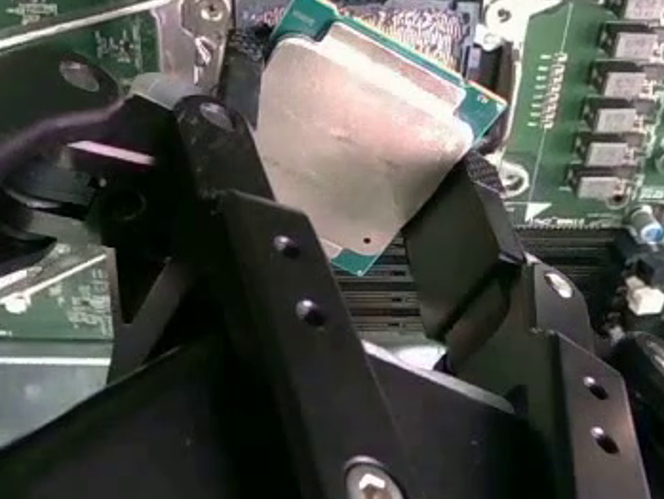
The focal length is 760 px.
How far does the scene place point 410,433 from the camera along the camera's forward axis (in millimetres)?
85

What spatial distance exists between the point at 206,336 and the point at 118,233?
3.3cm

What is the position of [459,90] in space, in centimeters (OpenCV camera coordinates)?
(2.5, -3.1, 14.6)

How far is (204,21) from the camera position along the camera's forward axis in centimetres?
17.4

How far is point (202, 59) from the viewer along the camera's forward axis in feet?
0.591

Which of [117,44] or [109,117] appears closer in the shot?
[109,117]

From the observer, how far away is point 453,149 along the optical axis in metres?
0.147

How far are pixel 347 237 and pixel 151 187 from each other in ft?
0.189

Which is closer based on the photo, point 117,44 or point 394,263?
point 117,44

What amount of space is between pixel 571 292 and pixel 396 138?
0.043m

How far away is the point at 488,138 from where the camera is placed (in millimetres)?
202

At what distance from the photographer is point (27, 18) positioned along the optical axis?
178 millimetres

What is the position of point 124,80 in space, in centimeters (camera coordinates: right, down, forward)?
(-5.3, -4.3, 18.9)

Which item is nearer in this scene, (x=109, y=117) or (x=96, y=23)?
(x=109, y=117)

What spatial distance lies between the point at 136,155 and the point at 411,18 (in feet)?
0.316

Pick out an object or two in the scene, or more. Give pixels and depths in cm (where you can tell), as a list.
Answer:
- thin rod [58, 31]
- cpu [373, 124]: 14.5 cm

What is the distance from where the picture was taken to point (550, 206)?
0.721 ft

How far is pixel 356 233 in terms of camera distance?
0.522 feet
